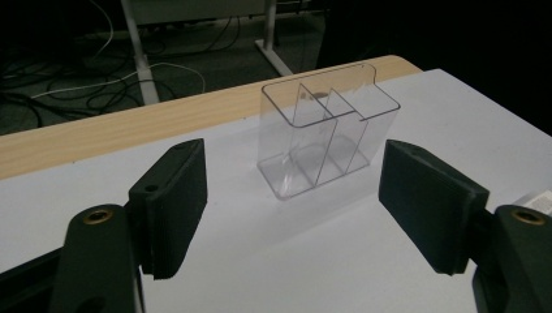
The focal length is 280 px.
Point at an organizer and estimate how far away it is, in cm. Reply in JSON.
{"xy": [326, 133], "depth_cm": 24.2}
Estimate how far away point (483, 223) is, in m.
0.070
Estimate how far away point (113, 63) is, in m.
1.594
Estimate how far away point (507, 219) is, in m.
0.064
